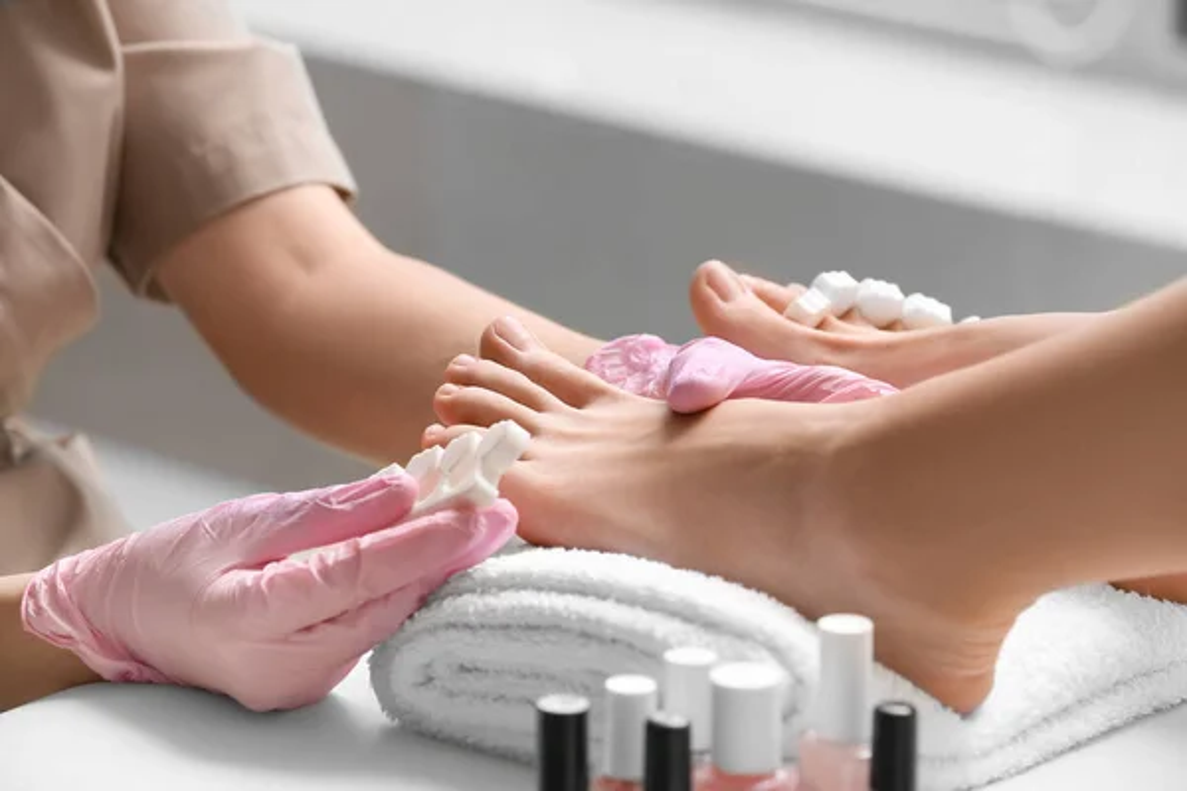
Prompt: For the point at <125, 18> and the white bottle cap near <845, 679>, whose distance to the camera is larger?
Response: The point at <125, 18>.

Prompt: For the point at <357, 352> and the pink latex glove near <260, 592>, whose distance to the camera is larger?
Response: The point at <357, 352>.

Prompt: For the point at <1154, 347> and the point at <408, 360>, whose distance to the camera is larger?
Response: The point at <408, 360>.

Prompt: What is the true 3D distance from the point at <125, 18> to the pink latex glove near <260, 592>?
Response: 50 centimetres.

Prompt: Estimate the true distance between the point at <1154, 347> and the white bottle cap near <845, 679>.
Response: 14 centimetres.

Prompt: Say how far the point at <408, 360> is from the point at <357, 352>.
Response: 3 centimetres.

